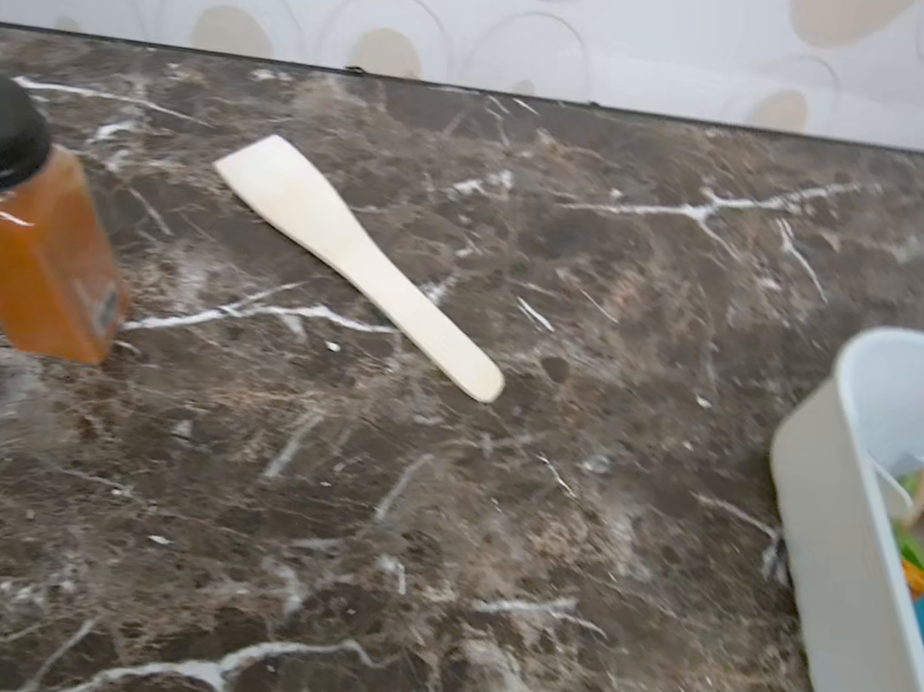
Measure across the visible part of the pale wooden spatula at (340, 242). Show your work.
True span ≈ 21.0 cm
Edges: (242, 148), (498, 393)
Apparent span = √((498 - 242)² + (393 - 148)²) = 354 px
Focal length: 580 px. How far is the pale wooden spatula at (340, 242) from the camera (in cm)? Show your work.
Distance = focal length · true span / apparent span = 580 · 21.0 / 354 = 34.4 cm
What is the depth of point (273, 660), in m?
0.23
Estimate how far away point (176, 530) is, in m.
0.25
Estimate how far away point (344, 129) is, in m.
0.38
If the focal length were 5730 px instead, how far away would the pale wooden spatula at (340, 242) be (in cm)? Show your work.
Distance = focal length · true span / apparent span = 5730 · 21.0 / 354 = 339.9 cm
